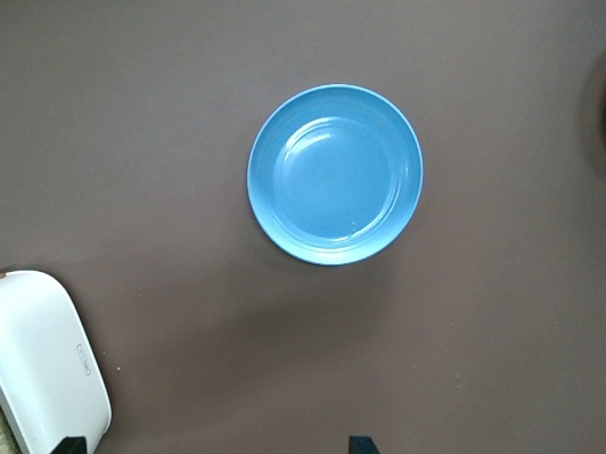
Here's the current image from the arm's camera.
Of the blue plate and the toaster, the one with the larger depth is the blue plate.
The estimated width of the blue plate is 19.5 centimeters.
